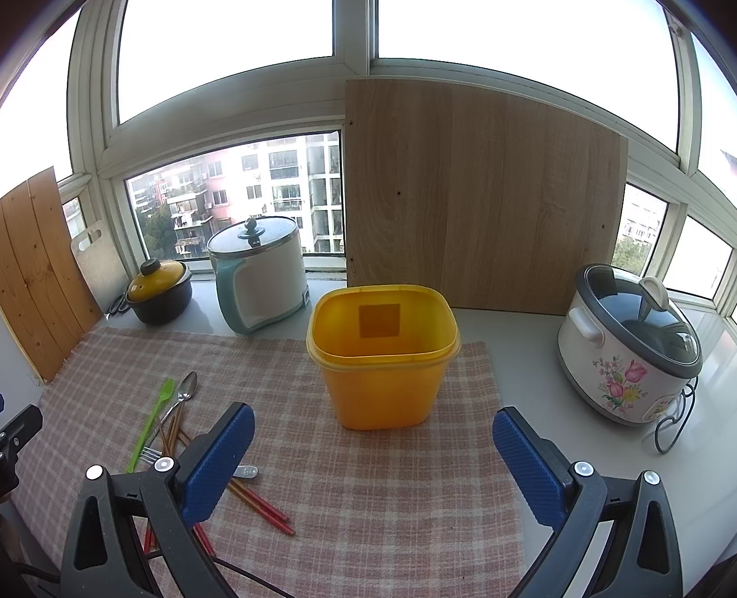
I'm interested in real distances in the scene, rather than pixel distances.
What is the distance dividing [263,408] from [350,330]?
0.16 metres

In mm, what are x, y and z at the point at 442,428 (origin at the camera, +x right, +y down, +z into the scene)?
(92, 160, 323)

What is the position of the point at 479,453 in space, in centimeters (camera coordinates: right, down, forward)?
(13.3, 18.2, 28.8)

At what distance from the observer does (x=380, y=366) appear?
23.7 centimetres

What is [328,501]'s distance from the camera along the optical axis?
24.9 cm

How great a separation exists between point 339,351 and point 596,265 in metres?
0.46

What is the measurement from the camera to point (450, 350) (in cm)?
24.7

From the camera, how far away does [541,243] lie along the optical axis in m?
0.46

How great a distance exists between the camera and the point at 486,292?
0.51m

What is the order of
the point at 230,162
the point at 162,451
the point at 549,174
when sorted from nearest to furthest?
the point at 162,451 → the point at 549,174 → the point at 230,162

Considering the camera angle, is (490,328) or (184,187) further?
(184,187)

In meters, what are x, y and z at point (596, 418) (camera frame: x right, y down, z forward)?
(0.345, 0.171, 0.302)

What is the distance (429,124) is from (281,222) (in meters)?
0.31

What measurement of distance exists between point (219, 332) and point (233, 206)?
12.36 inches

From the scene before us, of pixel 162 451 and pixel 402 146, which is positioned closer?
pixel 162 451

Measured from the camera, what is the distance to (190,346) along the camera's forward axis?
0.44m

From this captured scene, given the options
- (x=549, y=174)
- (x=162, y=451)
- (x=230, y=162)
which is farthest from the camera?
(x=230, y=162)

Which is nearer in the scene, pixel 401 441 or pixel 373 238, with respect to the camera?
pixel 401 441

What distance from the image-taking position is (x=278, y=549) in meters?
0.20

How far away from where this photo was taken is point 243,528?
0.694ft

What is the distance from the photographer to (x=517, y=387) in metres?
0.37

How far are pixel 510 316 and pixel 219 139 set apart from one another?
2.258 feet

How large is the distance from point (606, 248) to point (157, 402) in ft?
2.83
